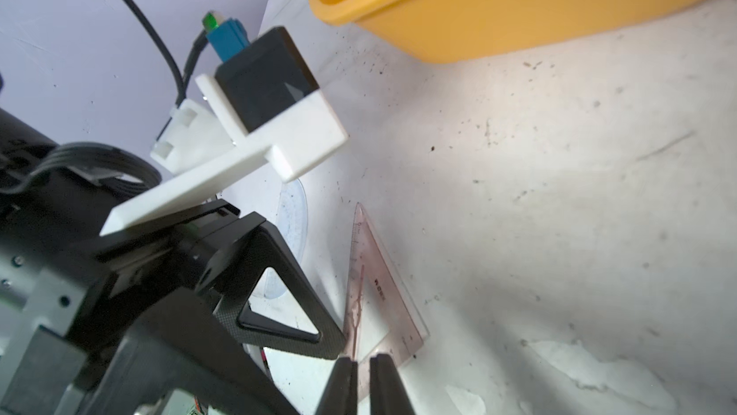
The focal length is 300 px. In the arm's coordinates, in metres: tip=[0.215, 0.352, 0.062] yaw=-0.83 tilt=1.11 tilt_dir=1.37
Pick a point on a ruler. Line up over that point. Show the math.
Ruler: pixel (402, 341)
Where the gripper would land: (451, 360)
Gap right in the picture: about -0.028 m
Gap up in the picture: about 0.005 m
Picture right, in the arm's axes = (cos(yaw), sin(yaw)) = (cos(-0.83), sin(-0.83)) = (0.675, -0.738)
Picture up, in the arm's axes = (-sin(yaw), cos(yaw)) = (0.738, 0.675)
Move = gap right * picture right + gap up * picture up = -0.028 * (0.675, -0.738) + 0.005 * (0.738, 0.675) = (-0.015, 0.024) m
Target = tip + move = (0.215, 0.352) + (-0.015, 0.024) = (0.200, 0.376) m
Length of the move = sqrt((-0.015)^2 + 0.024^2) = 0.028 m
Lined up to begin with (within 0.02 m)? 0.028 >= 0.02, so no
